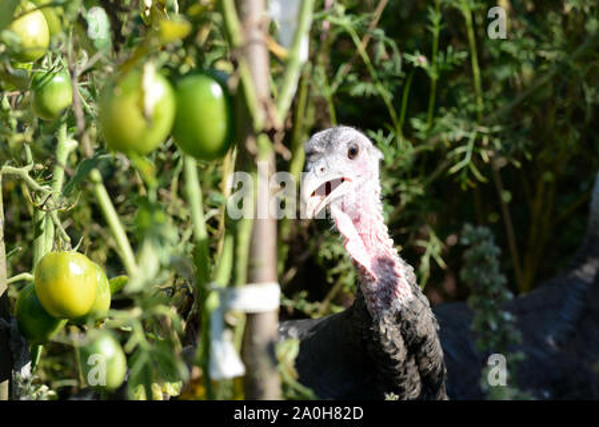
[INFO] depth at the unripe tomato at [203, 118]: 32.9 inches
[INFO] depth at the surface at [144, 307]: 33.0 inches
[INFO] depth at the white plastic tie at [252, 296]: 33.0 inches
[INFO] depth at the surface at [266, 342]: 33.8 inches
